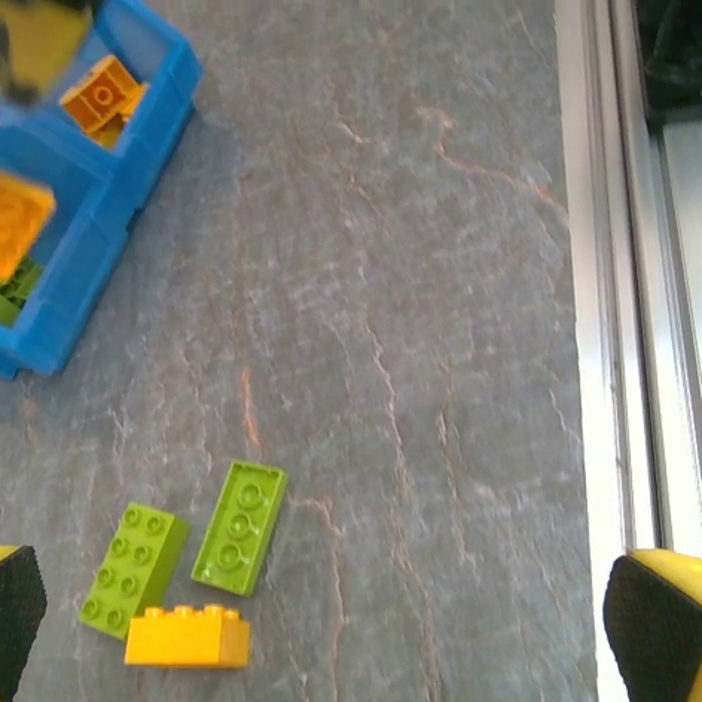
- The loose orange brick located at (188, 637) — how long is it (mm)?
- 56 millimeters.
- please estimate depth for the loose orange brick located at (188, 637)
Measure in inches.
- 10.3 inches.
